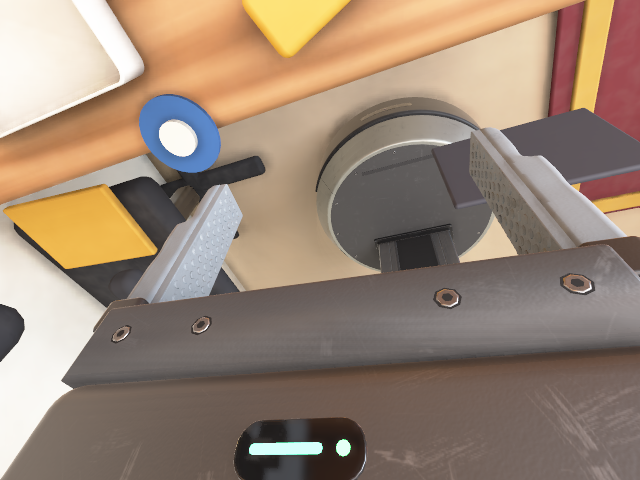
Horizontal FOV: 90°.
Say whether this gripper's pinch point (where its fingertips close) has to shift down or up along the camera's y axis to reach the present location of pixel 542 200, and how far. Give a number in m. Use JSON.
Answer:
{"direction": "down", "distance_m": 0.018}

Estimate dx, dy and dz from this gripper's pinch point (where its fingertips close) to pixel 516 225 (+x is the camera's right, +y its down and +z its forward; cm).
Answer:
(5.0, 2.5, -5.1)

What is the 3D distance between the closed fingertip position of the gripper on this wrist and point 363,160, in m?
0.711

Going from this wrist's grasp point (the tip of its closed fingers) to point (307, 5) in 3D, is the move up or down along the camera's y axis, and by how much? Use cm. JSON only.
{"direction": "up", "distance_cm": 12.9}

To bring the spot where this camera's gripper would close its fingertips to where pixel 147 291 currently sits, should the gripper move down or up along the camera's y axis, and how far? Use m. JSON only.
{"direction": "down", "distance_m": 0.046}

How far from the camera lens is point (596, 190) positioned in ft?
3.536

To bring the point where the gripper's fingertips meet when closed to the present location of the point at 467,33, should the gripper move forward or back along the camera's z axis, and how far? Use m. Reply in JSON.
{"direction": "forward", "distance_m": 0.103}

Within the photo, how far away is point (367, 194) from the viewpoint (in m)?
0.895

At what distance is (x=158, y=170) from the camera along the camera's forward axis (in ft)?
3.930

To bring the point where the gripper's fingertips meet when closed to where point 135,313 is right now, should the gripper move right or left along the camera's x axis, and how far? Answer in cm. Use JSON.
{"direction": "left", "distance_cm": 5.6}

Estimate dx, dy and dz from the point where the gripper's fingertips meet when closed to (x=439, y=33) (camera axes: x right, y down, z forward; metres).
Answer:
(0.084, -0.134, 0.103)

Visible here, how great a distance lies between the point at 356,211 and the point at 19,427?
915 millimetres

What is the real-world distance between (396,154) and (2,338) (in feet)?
2.595

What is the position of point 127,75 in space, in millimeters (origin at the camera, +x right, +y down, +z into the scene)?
(-158, -135, 261)

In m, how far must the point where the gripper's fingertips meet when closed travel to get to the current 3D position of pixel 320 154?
0.990

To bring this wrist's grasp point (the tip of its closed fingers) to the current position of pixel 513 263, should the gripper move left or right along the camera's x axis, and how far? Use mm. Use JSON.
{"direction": "right", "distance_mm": 25}

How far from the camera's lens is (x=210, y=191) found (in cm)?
15.1

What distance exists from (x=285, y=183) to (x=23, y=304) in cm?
79.9

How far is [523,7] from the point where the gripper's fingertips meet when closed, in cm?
22.1

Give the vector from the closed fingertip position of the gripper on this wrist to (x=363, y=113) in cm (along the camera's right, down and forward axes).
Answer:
(11.5, -33.7, 77.4)
